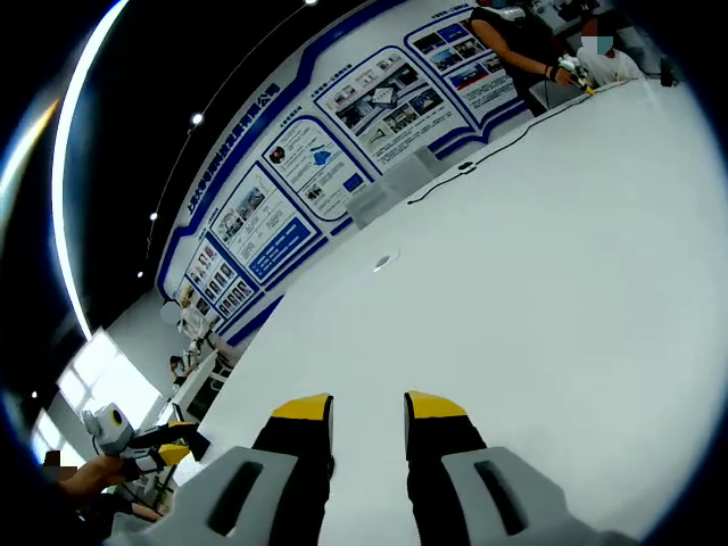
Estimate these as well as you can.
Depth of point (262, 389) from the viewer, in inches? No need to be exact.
About 18 in
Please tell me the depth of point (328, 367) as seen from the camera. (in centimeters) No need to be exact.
About 35 cm
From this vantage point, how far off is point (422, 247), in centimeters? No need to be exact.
About 47 cm
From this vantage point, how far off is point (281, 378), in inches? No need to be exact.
About 17 in
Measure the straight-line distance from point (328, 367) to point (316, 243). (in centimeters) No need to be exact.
About 225 cm
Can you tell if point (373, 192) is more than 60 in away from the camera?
Nope
